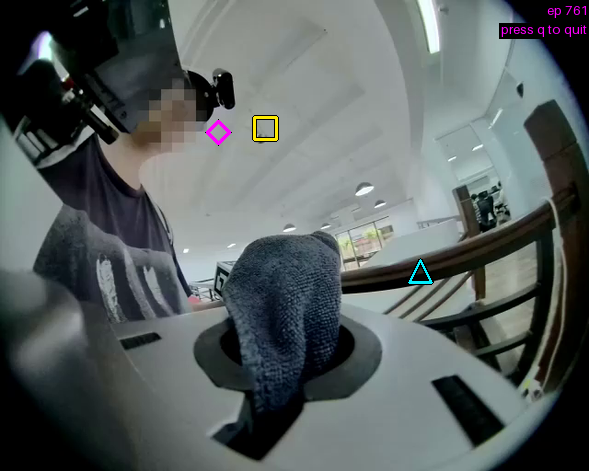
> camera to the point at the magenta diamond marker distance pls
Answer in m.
~2.15 m
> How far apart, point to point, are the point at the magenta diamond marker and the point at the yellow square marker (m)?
~0.92 m
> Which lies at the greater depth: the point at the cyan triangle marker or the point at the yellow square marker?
The point at the yellow square marker
